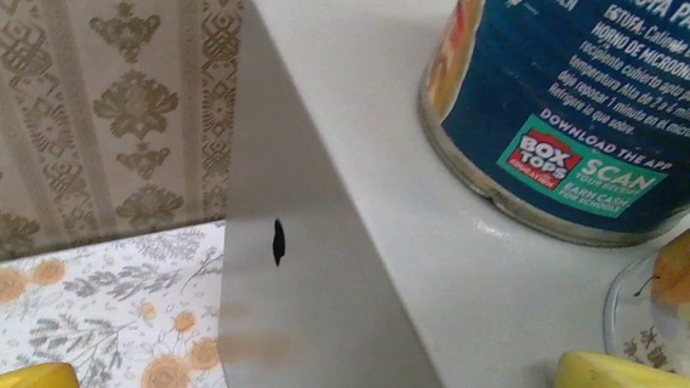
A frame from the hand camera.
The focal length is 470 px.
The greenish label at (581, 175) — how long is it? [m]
0.031
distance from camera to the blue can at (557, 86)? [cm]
9.7
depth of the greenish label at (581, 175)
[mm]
105
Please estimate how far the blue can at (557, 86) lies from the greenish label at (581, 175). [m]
0.022
